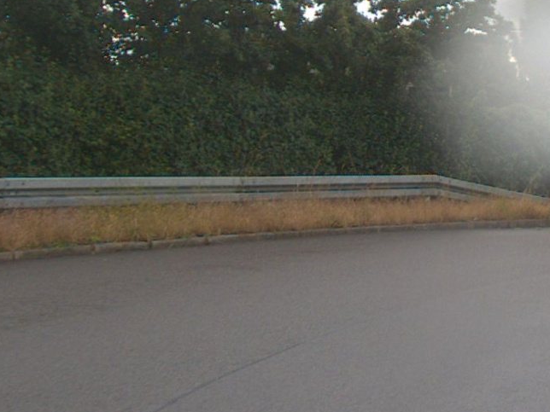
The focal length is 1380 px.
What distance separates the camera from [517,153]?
2684 cm

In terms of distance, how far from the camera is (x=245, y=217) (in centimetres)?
1772

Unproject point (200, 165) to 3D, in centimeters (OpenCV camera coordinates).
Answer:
(-109, -57, 2075)

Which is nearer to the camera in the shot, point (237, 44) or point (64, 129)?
point (64, 129)

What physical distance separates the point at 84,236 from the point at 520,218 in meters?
8.71

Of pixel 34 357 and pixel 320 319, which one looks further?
pixel 320 319

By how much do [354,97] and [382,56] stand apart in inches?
33.3

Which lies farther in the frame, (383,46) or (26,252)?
(383,46)

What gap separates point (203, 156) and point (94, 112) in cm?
207

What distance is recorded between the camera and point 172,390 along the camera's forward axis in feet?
24.9

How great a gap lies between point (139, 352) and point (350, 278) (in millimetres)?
4190

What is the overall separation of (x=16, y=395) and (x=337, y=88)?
16567 mm

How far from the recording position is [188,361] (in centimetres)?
834

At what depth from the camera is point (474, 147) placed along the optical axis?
88.0 feet

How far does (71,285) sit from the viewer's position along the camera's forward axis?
12090 millimetres

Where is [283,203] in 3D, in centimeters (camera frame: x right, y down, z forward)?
(11, -3, 1834)

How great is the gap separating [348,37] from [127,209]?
6875 mm

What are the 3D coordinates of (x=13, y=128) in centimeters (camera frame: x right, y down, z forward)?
(-333, -97, 1835)

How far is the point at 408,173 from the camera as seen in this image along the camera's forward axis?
2377 cm

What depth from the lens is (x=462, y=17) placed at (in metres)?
24.2

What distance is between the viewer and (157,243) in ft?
52.7

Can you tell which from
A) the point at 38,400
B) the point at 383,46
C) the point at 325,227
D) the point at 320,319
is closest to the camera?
the point at 38,400

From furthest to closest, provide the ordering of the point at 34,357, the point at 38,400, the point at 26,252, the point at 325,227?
the point at 325,227
the point at 26,252
the point at 34,357
the point at 38,400
